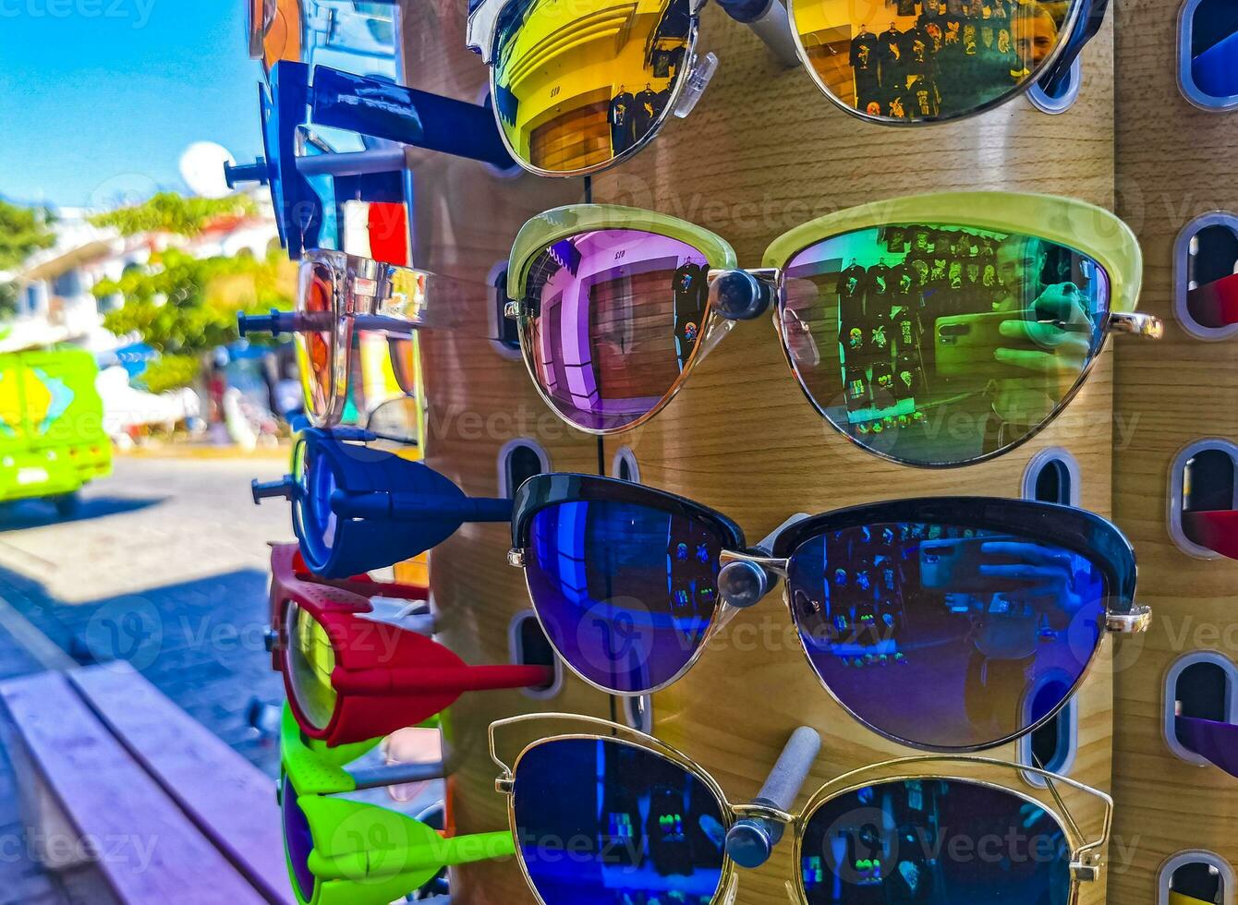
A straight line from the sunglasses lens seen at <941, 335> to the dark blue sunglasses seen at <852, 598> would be two inches long.
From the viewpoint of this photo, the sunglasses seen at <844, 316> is seven inches away.
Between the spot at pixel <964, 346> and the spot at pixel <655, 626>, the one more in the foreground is the spot at pixel <964, 346>.
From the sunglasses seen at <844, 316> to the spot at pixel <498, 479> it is six inches.
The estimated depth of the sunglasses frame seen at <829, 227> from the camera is seven inches.
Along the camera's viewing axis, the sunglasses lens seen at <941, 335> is seven inches out.
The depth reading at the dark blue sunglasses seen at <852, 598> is eight inches.
